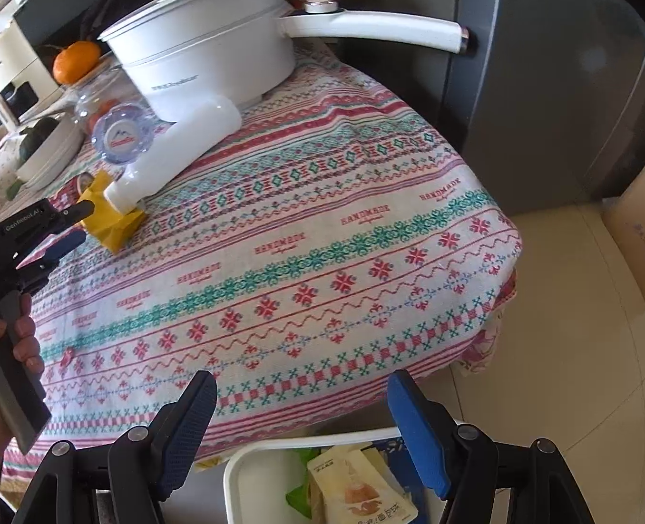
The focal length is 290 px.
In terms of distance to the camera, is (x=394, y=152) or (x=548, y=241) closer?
(x=394, y=152)

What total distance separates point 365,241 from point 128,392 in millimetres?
226

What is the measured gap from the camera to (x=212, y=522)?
349 mm

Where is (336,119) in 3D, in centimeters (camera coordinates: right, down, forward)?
(1.7, -15.3, 28.6)

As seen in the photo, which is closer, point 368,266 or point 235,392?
point 235,392

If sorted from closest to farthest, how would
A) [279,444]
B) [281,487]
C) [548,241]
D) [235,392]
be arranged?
[235,392], [279,444], [281,487], [548,241]

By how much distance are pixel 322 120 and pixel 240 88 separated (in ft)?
0.352

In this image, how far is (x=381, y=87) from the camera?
1.059ft

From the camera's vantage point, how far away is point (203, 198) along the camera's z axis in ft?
0.865

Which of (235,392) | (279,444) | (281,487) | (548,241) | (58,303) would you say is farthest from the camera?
(548,241)

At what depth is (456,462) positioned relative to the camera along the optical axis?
0.060 meters

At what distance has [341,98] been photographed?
308 mm

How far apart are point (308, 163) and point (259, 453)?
0.933 ft

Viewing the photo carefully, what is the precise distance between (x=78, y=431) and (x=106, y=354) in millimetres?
85

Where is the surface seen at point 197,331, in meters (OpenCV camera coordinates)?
(-0.094, 0.051, 0.202)

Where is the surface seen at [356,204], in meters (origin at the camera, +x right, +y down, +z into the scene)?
(0.027, -0.047, 0.236)

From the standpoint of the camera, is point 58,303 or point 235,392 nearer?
point 235,392

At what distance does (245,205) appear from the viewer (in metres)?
0.252

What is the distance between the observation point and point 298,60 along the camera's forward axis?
14.54 inches

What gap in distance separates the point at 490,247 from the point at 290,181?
0.176m

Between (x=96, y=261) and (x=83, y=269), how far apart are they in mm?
24

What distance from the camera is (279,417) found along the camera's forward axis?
6.83 inches

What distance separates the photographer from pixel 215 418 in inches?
6.67
